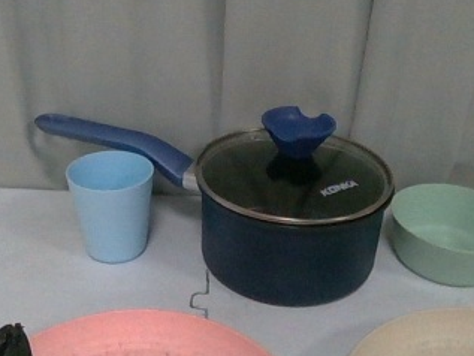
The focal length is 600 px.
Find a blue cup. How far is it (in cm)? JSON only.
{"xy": [114, 237], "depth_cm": 53.3}
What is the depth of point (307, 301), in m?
0.502
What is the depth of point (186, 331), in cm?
44.8
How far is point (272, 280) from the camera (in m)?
0.492
